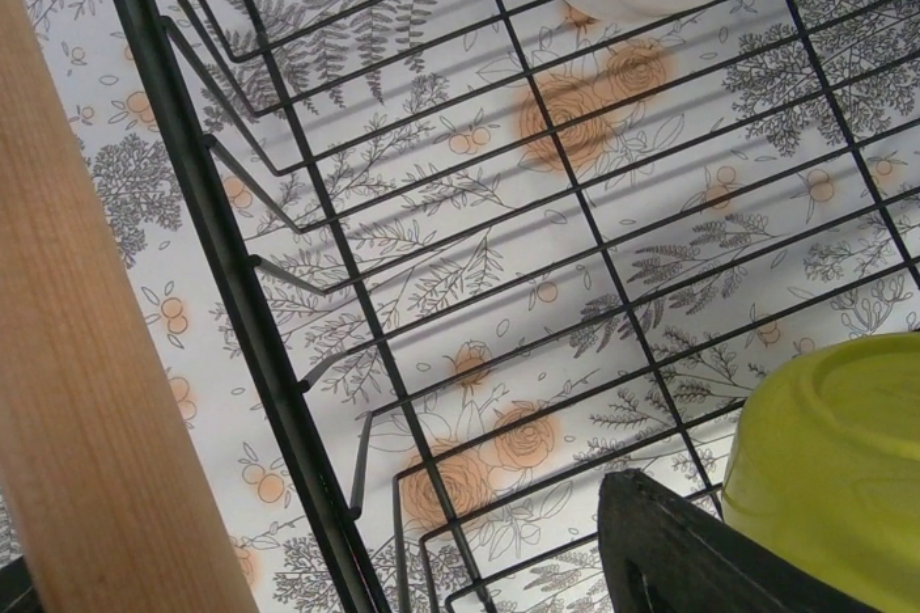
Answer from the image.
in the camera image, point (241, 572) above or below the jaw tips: below
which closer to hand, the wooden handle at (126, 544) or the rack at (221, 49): wooden handle
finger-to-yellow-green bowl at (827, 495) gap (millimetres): 142
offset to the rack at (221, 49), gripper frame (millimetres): 78 to the left, 65 up and 213 forward
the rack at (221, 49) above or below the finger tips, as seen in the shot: above
